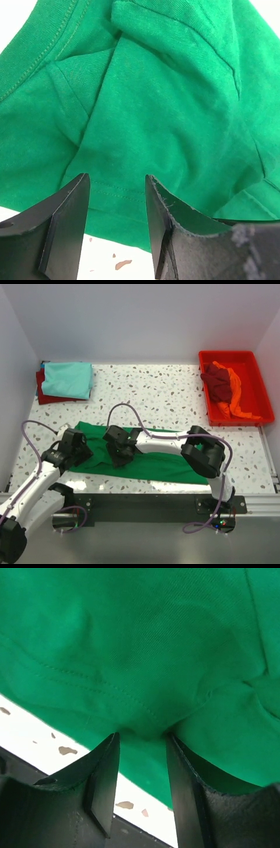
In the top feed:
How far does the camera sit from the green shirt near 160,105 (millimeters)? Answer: 170 millimeters
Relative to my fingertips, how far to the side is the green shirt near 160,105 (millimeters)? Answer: 32 millimeters to the right
